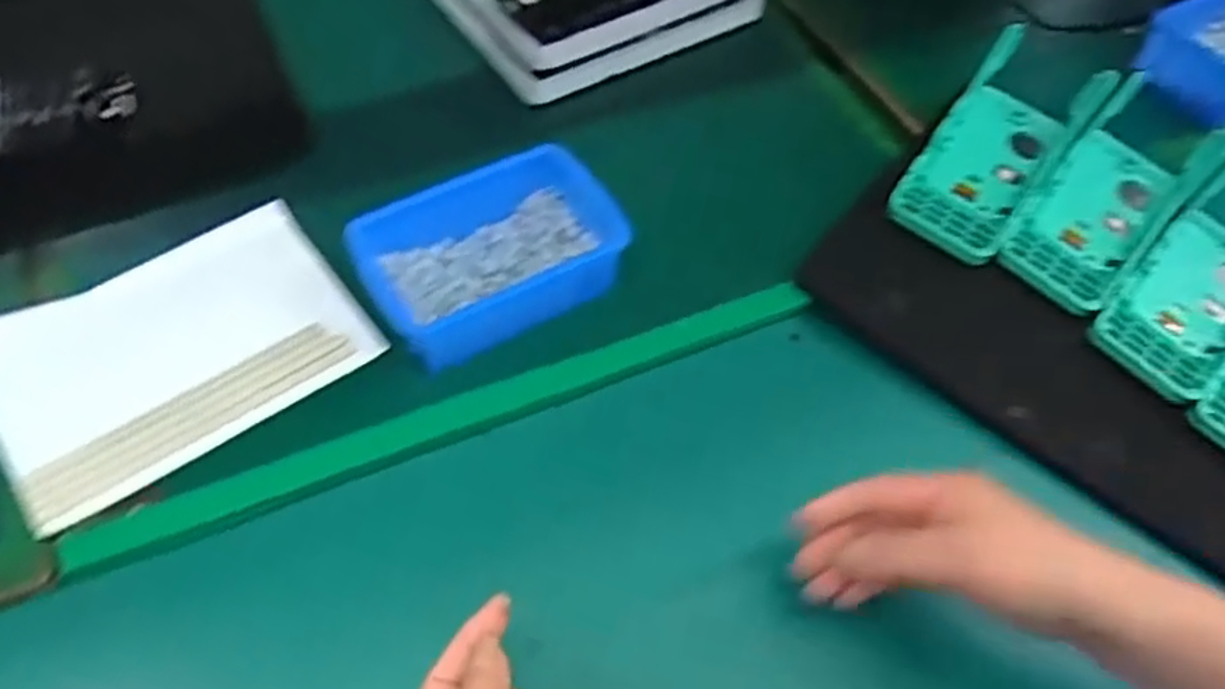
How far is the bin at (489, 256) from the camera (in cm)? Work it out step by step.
Endpoints: (375, 307), (609, 193)
True span ≈ 16.1 cm
Span in the image = √((609 - 375)² + (307 - 193)²) = 260 px
Focal length ≈ 830 px
Depth = focal length · true span / span in the image = 830 · 16.1 / 260 = 51.4 cm
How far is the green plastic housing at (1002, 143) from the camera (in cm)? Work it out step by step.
Endpoints: (1106, 70), (969, 265)
True span ≈ 16.3 cm
Span in the image = √((1106 - 969)² + (265 - 70)²) = 238 px
Depth = focal length · true span / span in the image = 830 · 16.3 / 238 = 56.8 cm
